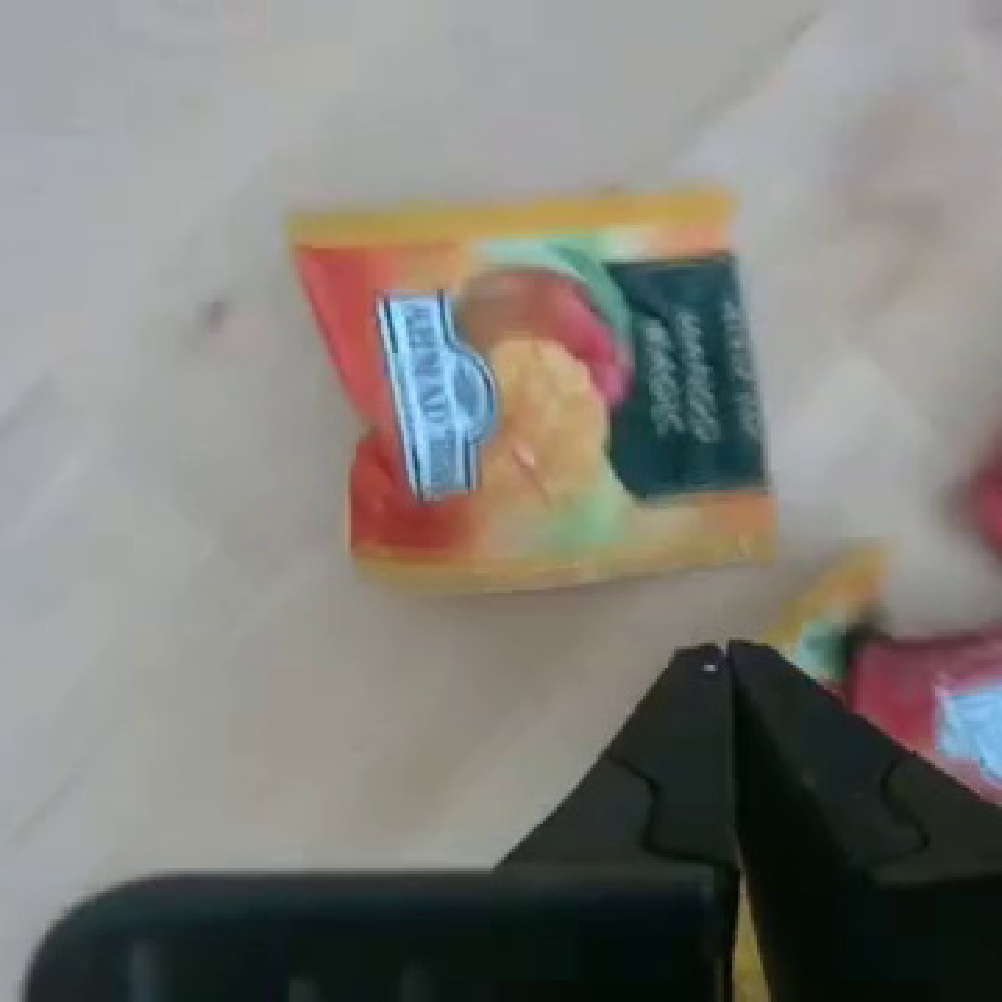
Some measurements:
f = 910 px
The orange-yellow tea sachet located at (533, 324) is roughly 6.7 cm across.
The camera depth at the orange-yellow tea sachet located at (533, 324) is 14.9 cm.
